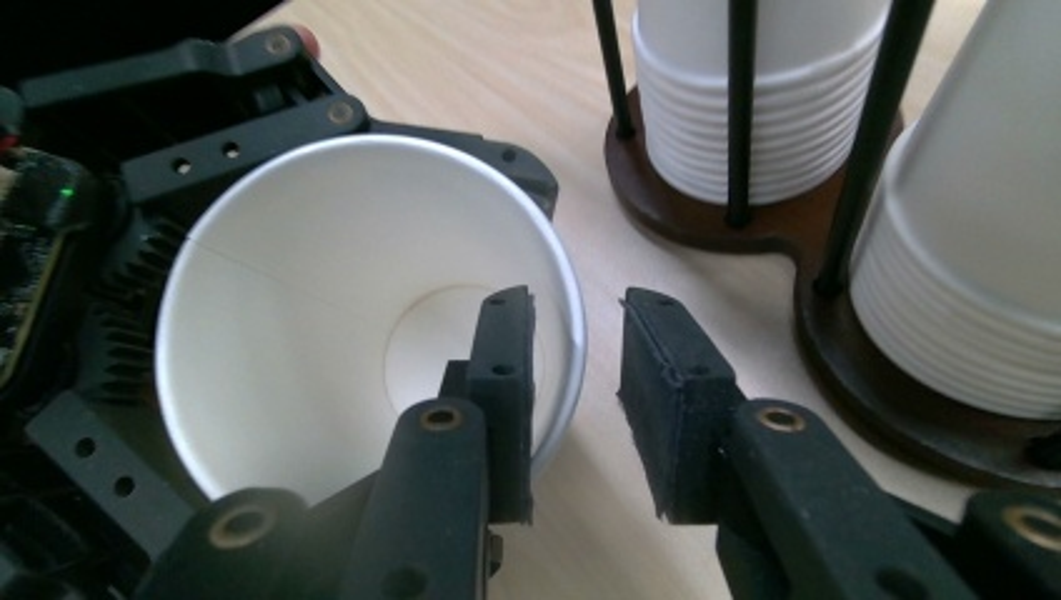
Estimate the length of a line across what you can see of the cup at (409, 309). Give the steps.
True size ≈ 7.5 cm
Opposite edges: (159, 343), (576, 287)
Size in pixels = √((576 − 159)² + (343 − 287)²) = 421 px
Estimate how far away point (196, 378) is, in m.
0.100
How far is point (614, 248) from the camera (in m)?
0.211
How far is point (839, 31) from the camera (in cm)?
13.9
